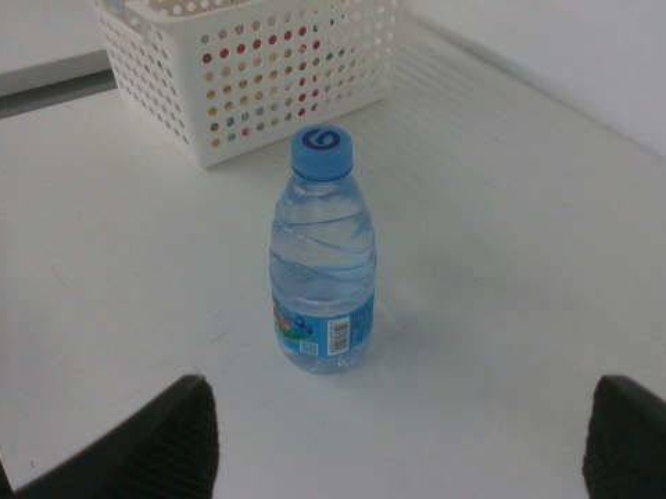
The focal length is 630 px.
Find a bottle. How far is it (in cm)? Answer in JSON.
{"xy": [322, 257], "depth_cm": 33.4}
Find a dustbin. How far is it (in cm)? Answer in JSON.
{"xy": [262, 69], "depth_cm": 54.7}
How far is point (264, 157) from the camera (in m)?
0.603
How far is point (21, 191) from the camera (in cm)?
54.4
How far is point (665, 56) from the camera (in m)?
0.587
